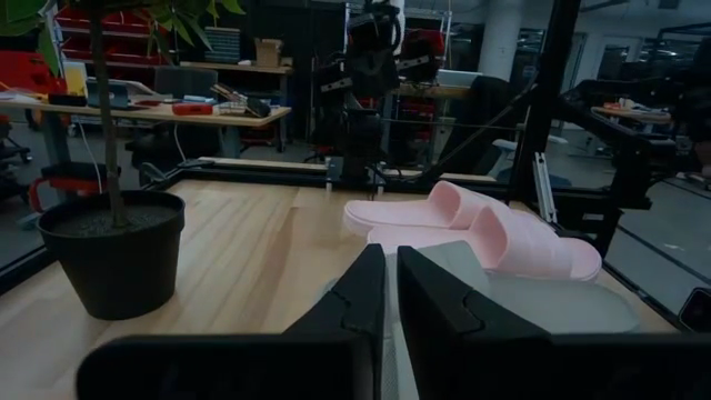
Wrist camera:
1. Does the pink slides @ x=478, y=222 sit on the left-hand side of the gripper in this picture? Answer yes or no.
No.
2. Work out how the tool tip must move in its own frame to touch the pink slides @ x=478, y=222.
0.126 m right, 0.105 m down, 0.281 m forward.
